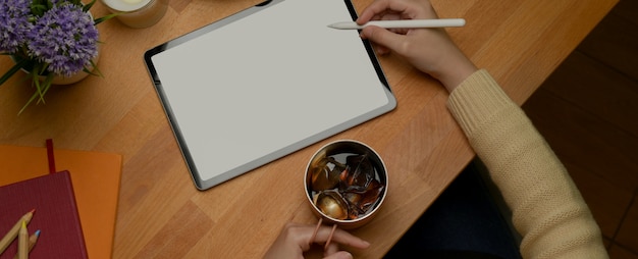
Q: how wide would u say the stylus pen is
Report lengths in cm.
A: Roughly 1.0cm.
Q: Please, the length of the stylus pen, in cm?
A: Roughly 16.2cm.
Q: Give the depth of the stylus pen relative to the camera. Report lengths in cm.
A: Roughly 110.0cm.
